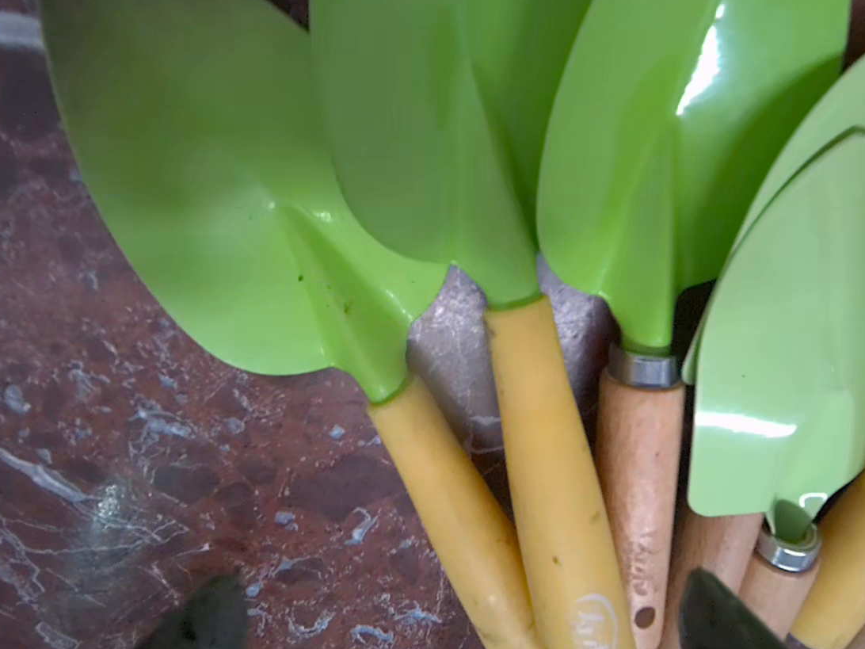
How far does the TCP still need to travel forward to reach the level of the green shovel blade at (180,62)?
About 5.6 cm.
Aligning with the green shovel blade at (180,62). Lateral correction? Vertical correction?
Translate 5.7 cm to the left and 7.9 cm up.
